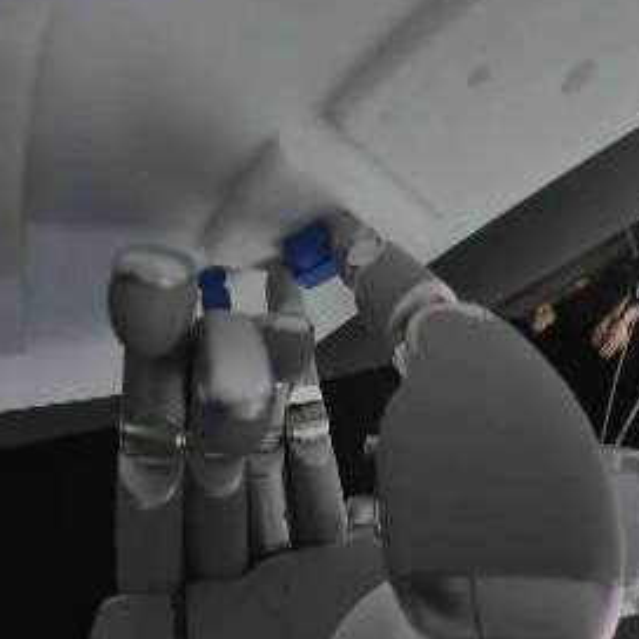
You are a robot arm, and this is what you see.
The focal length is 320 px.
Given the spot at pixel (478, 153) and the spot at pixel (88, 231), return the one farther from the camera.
The spot at pixel (478, 153).
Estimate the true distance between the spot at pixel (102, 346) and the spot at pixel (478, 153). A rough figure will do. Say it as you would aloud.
Eight inches.
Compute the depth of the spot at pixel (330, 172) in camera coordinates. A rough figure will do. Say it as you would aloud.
Four inches.
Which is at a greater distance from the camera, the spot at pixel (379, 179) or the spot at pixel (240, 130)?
The spot at pixel (379, 179).
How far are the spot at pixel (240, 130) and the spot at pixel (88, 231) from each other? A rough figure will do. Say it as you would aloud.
Two inches.
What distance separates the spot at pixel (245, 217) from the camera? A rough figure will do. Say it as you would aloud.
Four inches.
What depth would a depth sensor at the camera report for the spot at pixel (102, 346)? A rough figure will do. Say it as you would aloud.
Six inches.
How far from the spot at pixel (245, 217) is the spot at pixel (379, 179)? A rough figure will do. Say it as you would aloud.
Two inches.
